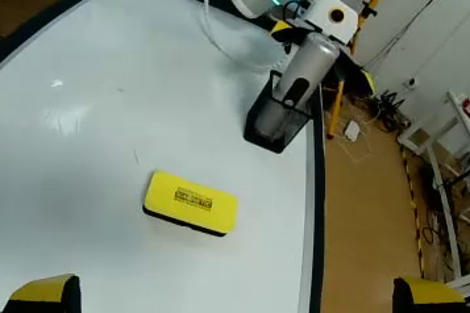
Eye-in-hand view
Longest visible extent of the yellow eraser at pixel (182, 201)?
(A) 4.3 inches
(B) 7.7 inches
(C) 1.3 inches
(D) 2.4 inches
(A) 4.3 inches
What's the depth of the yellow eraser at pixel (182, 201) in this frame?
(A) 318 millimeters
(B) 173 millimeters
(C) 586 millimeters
(A) 318 millimeters
